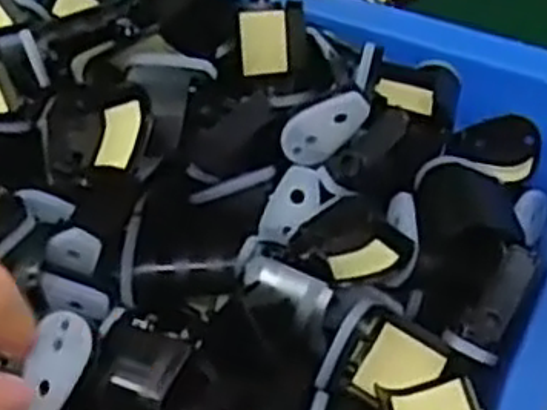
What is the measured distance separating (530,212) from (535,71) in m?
0.059

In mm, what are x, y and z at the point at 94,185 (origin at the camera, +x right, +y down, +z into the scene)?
(-63, -7, 338)

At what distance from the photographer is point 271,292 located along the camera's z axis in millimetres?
332

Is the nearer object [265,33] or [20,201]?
[20,201]

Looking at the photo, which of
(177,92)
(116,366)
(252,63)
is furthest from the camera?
(252,63)

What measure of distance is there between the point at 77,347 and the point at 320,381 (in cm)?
8.2

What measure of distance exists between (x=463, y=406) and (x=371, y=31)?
16.3 cm

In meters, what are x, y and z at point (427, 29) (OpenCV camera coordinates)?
(0.065, -0.074, 0.398)

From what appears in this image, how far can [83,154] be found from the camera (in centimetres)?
34.4

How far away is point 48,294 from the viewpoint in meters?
0.321

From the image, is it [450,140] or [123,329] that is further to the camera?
[450,140]

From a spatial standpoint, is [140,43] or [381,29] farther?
[381,29]

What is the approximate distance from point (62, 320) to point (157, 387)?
0.135 feet

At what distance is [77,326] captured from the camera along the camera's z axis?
0.312 metres

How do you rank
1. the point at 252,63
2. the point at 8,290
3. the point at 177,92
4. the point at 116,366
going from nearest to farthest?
1. the point at 8,290
2. the point at 116,366
3. the point at 177,92
4. the point at 252,63

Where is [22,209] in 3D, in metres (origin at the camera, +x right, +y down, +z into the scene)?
(-0.087, 0.002, 0.333)

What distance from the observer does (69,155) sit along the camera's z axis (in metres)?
0.343

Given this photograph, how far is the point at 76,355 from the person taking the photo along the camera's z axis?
31.1 centimetres

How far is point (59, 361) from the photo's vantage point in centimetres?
30.9

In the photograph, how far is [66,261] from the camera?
325 mm

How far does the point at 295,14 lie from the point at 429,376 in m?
0.159

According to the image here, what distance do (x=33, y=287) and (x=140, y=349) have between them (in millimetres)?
41

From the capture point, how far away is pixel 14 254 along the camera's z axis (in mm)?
325
